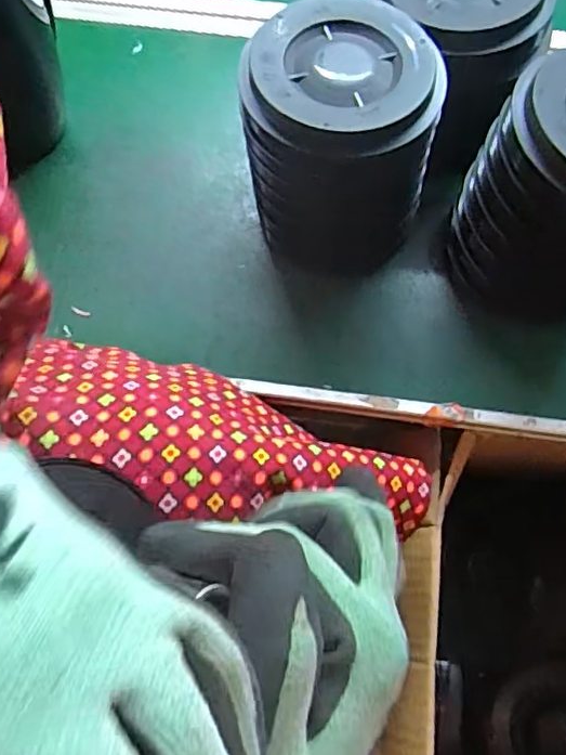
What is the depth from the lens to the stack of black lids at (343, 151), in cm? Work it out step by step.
Opposite edges: (343, 0), (343, 273)
Actual span across the view ≈ 19.3 cm
Apparent span = 273 − 0 = 273 px
Focal length ≈ 620 px
Depth = focal length × actual span ÷ apparent span = 620 × 19.3 ÷ 273 = 43.8 cm
